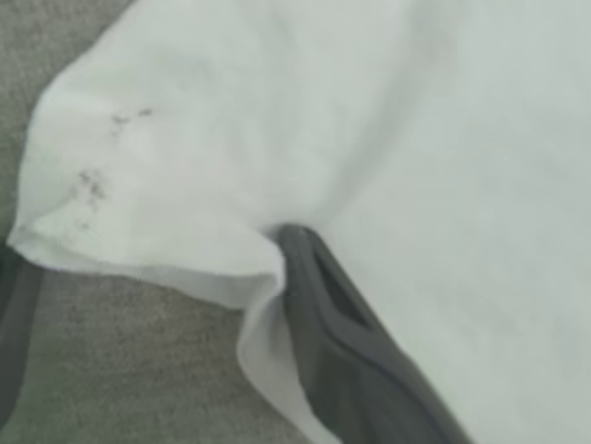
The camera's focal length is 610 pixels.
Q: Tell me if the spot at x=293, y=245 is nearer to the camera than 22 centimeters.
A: yep
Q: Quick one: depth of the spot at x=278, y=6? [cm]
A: around 8.8 centimeters
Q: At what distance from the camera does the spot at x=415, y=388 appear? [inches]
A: around 3.1 inches
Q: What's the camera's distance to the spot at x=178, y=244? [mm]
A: around 91 millimeters
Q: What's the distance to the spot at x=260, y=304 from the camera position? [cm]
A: around 9.9 centimeters
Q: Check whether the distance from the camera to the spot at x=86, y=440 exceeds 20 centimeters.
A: nope
